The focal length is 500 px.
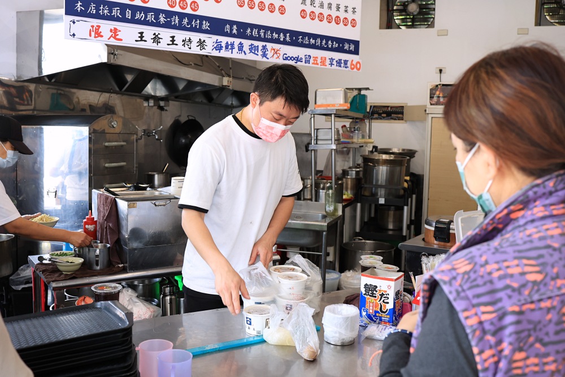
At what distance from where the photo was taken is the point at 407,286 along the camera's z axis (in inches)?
96.6

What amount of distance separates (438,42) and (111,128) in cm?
497

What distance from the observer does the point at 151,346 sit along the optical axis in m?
1.37

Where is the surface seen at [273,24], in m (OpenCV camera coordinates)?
(-0.06, -1.01, 3.04)

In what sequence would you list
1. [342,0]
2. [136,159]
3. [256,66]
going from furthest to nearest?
[256,66]
[136,159]
[342,0]

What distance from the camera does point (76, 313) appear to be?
1.36 meters

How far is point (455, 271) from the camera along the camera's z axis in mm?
811

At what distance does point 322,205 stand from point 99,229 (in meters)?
2.17

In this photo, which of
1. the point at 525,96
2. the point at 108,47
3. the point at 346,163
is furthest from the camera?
the point at 346,163

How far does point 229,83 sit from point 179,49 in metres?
3.79

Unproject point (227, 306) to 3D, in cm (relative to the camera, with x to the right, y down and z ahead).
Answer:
(-18, 40, 168)

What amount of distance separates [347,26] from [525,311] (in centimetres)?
301

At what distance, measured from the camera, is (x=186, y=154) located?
7.09m

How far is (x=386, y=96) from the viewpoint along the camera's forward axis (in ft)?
25.0

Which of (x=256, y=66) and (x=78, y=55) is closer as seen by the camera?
(x=78, y=55)

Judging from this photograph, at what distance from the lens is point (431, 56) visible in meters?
7.37

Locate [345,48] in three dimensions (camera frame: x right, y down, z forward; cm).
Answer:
(45, -99, 351)

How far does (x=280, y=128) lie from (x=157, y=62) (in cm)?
334

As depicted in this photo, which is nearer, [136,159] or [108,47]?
[108,47]

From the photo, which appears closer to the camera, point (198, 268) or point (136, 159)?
point (198, 268)

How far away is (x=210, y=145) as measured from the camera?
6.89 feet

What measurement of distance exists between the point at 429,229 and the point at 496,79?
2.07 metres

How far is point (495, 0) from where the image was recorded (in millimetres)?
7031
